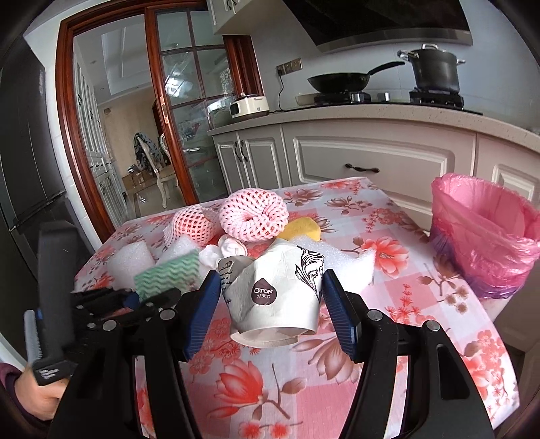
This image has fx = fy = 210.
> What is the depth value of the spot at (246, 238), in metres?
About 0.283m.
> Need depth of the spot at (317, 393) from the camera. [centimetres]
About 13.4cm.
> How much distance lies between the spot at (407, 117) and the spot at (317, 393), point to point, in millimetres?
About 591mm.
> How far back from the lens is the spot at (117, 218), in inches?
About 72.9in.
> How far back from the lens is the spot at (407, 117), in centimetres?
About 40.3cm.
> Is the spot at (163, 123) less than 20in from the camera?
Nope.
